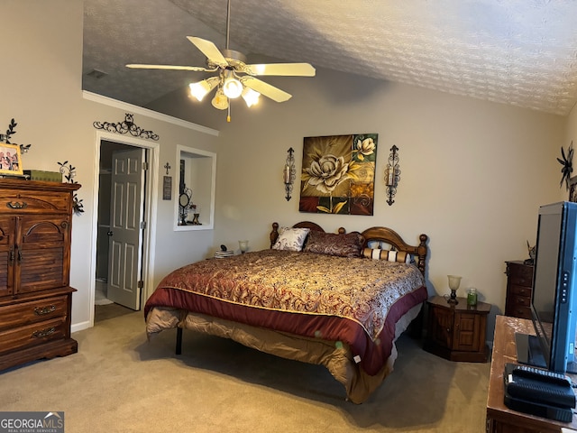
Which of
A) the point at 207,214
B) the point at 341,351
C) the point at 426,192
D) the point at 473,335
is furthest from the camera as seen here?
the point at 207,214

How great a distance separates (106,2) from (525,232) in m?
4.81

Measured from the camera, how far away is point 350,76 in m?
4.63

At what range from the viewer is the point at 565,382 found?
47.4 inches

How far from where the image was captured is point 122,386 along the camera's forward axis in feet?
9.12

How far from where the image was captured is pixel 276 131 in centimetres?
519

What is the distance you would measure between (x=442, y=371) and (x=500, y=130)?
2457 mm

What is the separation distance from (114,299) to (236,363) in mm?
2609

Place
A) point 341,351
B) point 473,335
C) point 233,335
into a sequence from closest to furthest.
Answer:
point 341,351
point 233,335
point 473,335

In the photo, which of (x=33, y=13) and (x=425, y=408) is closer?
(x=425, y=408)

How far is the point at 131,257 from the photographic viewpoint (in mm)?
4828

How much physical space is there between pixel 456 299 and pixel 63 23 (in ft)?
15.4

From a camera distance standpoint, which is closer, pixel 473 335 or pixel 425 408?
pixel 425 408

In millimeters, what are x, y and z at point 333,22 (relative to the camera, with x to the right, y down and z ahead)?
(376, -1636, 3182)

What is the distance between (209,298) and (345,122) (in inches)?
112

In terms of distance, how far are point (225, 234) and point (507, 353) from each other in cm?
441

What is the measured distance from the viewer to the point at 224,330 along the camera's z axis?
2955 millimetres

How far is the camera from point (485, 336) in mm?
3527

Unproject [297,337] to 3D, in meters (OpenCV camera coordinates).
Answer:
(0.06, 0.86, 2.67)

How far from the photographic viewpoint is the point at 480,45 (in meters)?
2.65

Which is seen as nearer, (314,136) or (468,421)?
(468,421)

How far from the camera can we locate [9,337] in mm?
2922

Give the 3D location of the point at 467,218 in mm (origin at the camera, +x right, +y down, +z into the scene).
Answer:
(1917, 24, 4047)
